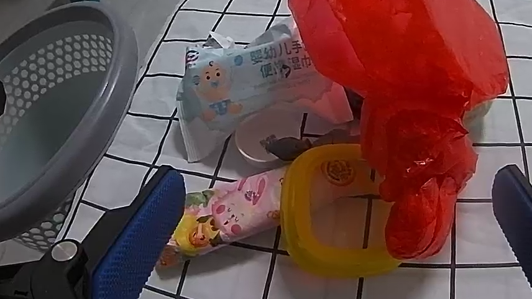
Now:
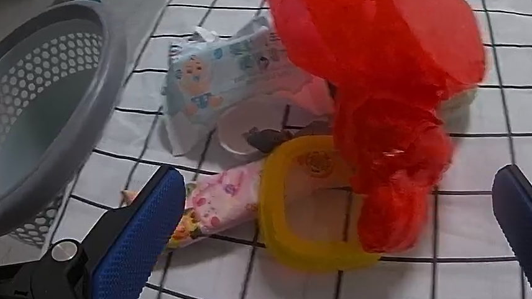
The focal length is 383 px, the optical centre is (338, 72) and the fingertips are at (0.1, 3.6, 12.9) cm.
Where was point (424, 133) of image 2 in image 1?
[452, 142]
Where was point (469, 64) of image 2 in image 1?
[493, 75]
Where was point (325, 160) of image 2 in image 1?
[346, 168]
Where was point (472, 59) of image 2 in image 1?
[495, 71]
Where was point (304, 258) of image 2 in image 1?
[327, 265]
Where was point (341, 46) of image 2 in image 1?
[369, 57]
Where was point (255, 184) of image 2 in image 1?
[276, 191]
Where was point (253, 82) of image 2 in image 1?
[274, 89]
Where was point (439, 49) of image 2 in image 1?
[468, 61]
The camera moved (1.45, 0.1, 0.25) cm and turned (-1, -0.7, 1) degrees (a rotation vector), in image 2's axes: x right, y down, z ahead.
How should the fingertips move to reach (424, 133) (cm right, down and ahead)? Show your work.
Same point in image 1: (452, 142)
Lens distortion: too large to triangulate
Depth by eye: about 14.2 cm
Right of the camera = (x - centre x) * depth / focal length = (424 - 338) * 14.2 / 383 = 3.2 cm
Down from the camera = (y - centre y) * depth / focal length = (133 - 72) * 14.2 / 383 = 2.3 cm
From the fingertips = (right, down, depth) - fingertips = (3.2, 2.3, 14.2) - (0.1, 3.6, 12.9) = (3.1, -1.3, 1.3) cm
Between the fingers? no
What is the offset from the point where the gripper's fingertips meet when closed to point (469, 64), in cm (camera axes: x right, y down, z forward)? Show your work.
Same point in image 1: (493, 75)
Lens distortion: too large to triangulate
Depth by eye: about 14.8 cm
Right of the camera: about 5.3 cm
Down from the camera: about -0.3 cm
From the fingertips = (right, down, depth) - fingertips = (5.3, -0.3, 14.8) - (0.1, 3.6, 12.9) = (5.2, -3.9, 1.9) cm
Between the fingers? no
